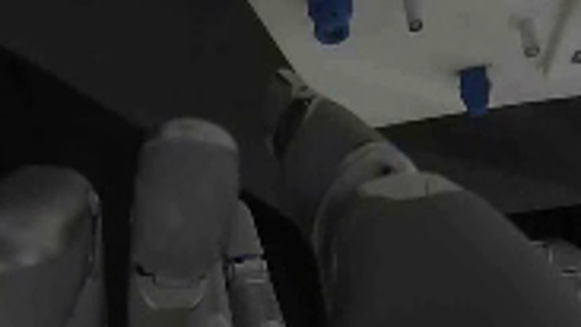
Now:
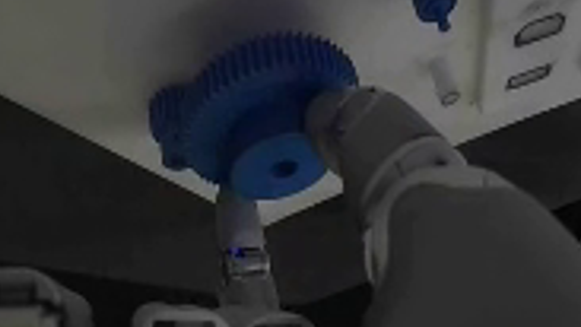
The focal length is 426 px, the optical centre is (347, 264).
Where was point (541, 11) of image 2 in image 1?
out of view
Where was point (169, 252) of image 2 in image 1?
[248, 141]
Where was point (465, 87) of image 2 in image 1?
[543, 47]
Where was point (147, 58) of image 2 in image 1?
out of view
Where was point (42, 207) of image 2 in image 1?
[167, 58]
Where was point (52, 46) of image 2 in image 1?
out of view
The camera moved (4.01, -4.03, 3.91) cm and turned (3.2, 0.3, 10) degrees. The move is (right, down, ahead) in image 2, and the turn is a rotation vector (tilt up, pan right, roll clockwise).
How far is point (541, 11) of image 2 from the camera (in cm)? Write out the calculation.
In image 1: out of view, so can't triangulate
Depth: about 15.2 cm
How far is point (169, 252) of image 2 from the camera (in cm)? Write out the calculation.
In image 1: (248, 141)
Lens distortion: too large to triangulate
Depth: about 30.9 cm
